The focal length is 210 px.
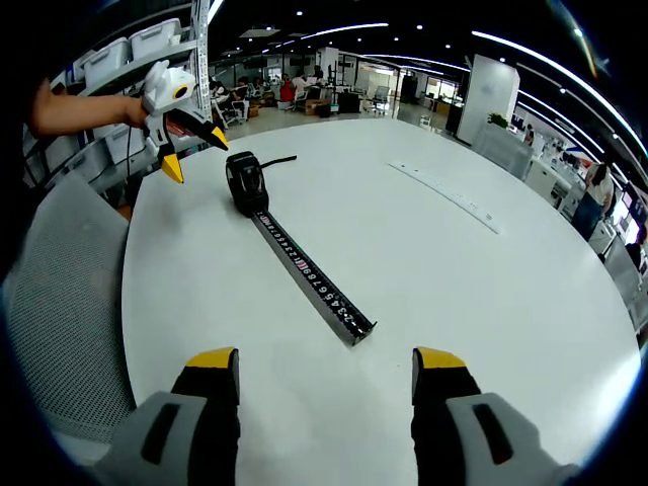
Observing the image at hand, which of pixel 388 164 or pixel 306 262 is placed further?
pixel 388 164

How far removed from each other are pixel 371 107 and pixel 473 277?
19.253 feet

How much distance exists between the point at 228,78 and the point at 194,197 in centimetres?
586.7

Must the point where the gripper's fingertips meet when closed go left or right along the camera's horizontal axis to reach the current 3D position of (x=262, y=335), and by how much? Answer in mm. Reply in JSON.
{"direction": "left", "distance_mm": 64}

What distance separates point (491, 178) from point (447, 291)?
55.9cm

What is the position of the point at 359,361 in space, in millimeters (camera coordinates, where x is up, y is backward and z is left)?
(-98, -169, -28)

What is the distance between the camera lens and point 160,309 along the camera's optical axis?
0.606ft

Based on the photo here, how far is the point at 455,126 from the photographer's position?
4.128 meters

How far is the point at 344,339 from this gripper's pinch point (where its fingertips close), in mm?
62

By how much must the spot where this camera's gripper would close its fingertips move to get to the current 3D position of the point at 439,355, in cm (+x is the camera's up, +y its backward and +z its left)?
(1.4, 4.6, -4.7)

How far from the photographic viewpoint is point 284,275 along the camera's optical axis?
0.231 metres

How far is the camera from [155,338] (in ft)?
0.523

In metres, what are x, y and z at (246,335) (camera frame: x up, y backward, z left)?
(-0.079, -0.179, 0.076)

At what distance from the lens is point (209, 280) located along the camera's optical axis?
0.219 m

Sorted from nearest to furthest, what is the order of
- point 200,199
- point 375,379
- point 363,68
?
point 375,379 → point 200,199 → point 363,68

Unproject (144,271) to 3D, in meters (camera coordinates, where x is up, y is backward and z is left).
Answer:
(-0.030, -0.218, 0.257)

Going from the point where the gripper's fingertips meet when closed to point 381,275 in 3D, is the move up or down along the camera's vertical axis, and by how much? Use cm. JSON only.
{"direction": "up", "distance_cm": 3.3}

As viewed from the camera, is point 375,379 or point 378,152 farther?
point 378,152

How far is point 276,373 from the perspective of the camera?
158mm

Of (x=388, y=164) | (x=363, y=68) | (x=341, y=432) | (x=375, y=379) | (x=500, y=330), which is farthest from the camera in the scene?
(x=363, y=68)

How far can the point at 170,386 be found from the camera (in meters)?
0.130

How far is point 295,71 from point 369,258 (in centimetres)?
634.9

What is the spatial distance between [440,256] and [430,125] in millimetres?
6007

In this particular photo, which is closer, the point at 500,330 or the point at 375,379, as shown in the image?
the point at 375,379

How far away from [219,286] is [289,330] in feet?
0.317

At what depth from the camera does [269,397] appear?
5.60 inches

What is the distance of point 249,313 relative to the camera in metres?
0.196
